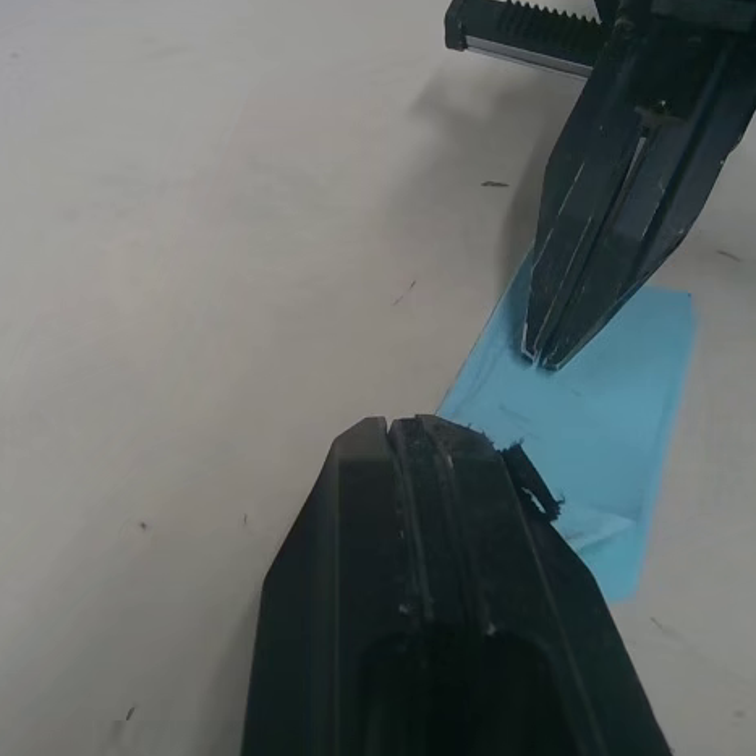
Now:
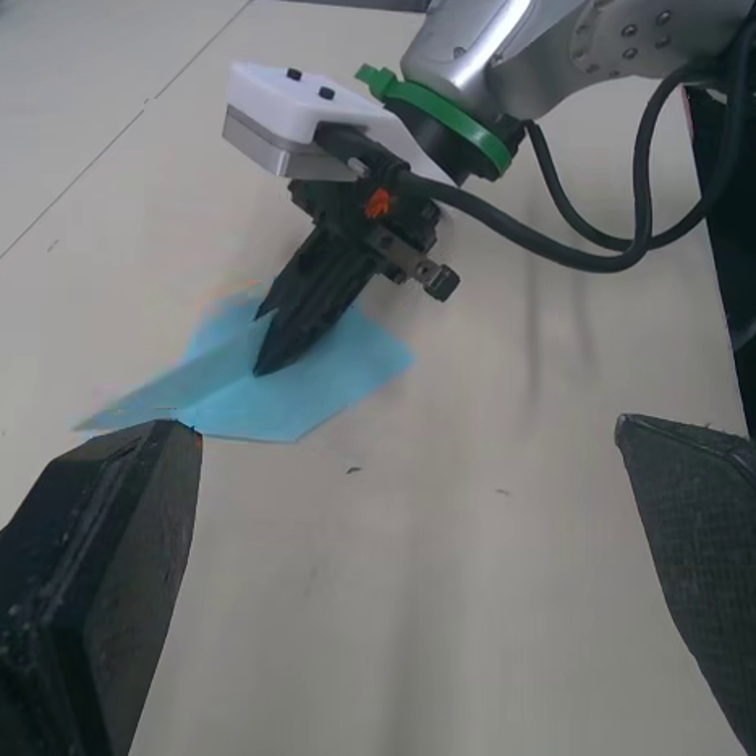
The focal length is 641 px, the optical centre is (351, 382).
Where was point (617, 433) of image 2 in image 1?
on the gripper
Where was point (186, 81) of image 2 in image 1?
out of view
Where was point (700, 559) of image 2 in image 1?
on the gripper
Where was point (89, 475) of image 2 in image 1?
on the gripper
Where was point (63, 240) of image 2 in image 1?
out of view
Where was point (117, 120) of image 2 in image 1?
out of view
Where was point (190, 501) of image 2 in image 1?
on the gripper
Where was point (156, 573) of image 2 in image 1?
on the gripper
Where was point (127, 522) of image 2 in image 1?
on the gripper
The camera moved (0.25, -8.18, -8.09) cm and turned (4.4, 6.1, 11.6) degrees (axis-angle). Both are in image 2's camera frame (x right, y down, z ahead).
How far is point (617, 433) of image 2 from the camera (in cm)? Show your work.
Same point in image 1: it moves with the camera, so can't triangulate
Depth by eye: about 10.2 cm
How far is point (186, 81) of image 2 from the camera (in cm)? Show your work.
Same point in image 1: out of view, so can't triangulate
Depth by eye: about 52.0 cm
